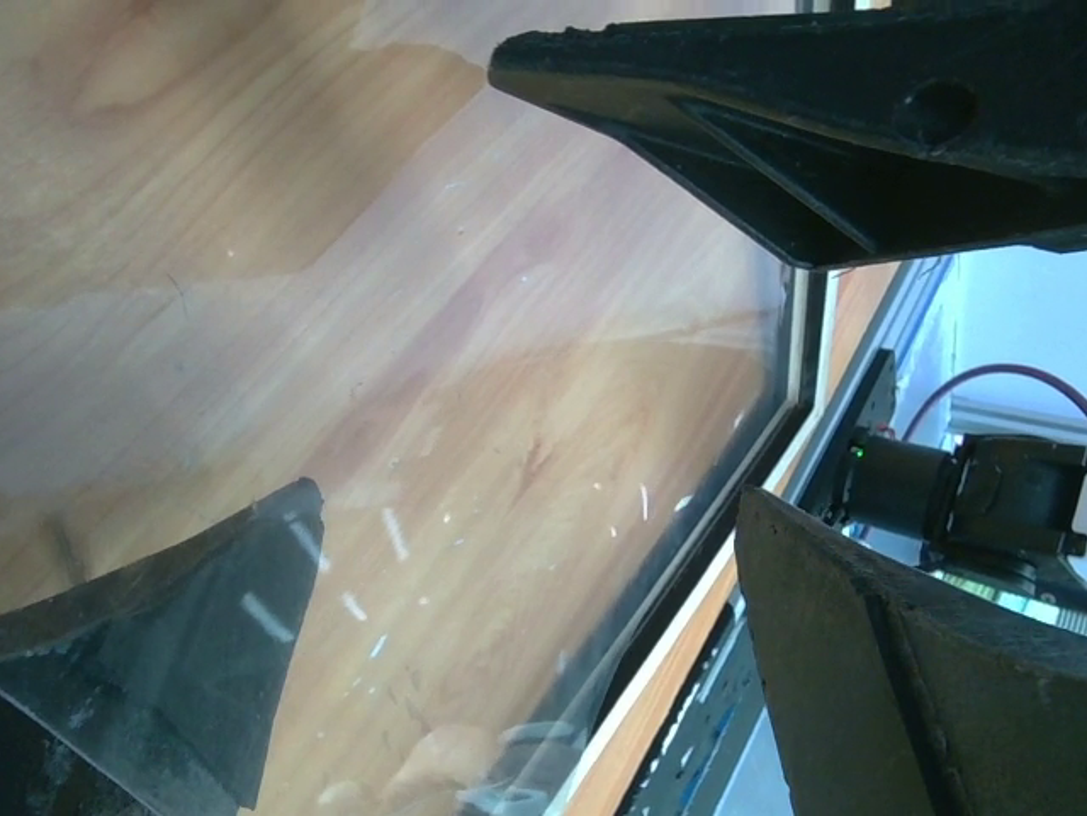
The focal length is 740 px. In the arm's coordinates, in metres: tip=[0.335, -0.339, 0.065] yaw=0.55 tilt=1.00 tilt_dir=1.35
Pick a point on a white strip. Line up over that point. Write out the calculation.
White strip: pixel (388, 514)
Spot straight below the gripper: (355, 444)
Gap right in the picture: about 0.010 m
Gap up in the picture: about -0.022 m
Picture right, in the arm's axes = (cos(yaw), sin(yaw)) = (cos(0.55), sin(0.55)) = (0.853, 0.523)
Picture up, in the arm's axes = (-sin(yaw), cos(yaw)) = (-0.523, 0.853)
Move = gap right * picture right + gap up * picture up = 0.010 * (0.853, 0.523) + (-0.022) * (-0.523, 0.853) = (0.020, -0.014) m
Target = tip + move = (0.335, -0.339) + (0.020, -0.014) = (0.355, -0.353) m
Length of the move = sqrt(0.020^2 + (-0.014)^2) = 0.024 m
Already lined up (within 0.02 m)? 0.024 >= 0.02, so no
